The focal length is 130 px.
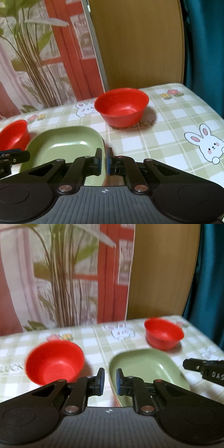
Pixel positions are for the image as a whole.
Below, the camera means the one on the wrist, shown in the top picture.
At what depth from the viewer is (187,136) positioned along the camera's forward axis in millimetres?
225

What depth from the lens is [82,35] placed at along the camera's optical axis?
33.7cm

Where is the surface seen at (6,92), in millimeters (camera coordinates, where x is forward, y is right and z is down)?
(402, -436, -93)

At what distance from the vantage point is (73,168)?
0.073 m

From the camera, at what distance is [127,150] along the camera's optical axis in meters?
0.230

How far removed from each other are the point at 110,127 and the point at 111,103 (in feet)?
0.216

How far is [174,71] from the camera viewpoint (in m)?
0.422

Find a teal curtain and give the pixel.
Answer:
(216, 52)

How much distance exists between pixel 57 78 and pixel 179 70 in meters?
0.439

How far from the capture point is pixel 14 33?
0.901 ft

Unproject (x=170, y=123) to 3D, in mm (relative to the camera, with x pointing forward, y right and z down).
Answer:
(266, 130, 24)

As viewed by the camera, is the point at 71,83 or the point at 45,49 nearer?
the point at 45,49

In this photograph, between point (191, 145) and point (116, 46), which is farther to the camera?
point (116, 46)

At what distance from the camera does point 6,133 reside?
0.273m

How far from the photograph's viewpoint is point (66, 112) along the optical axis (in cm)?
37.7

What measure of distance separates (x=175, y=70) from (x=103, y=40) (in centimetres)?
27.2

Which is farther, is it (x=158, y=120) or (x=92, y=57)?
(x=92, y=57)

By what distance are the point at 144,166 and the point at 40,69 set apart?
445mm
